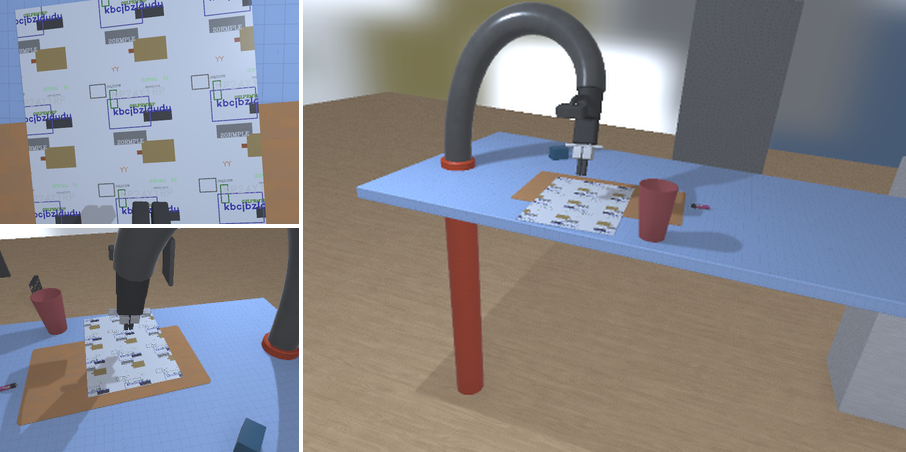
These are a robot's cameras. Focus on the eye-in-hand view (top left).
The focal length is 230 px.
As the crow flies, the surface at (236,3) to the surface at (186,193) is seventeen centimetres.
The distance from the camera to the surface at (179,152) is twenty centimetres.
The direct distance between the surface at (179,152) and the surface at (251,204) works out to eight centimetres.
